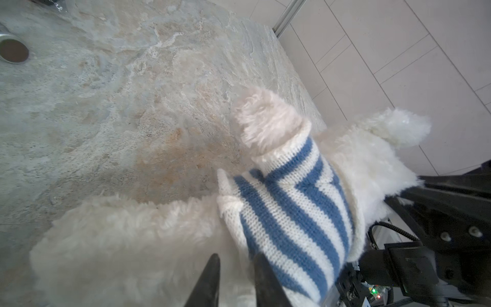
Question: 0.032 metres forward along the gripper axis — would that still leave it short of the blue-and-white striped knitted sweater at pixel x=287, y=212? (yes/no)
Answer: no

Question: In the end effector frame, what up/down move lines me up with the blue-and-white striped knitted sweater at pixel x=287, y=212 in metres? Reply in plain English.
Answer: About 0.018 metres up.

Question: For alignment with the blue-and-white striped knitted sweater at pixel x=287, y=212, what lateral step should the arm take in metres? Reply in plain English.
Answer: Looks like 0.031 metres to the right.

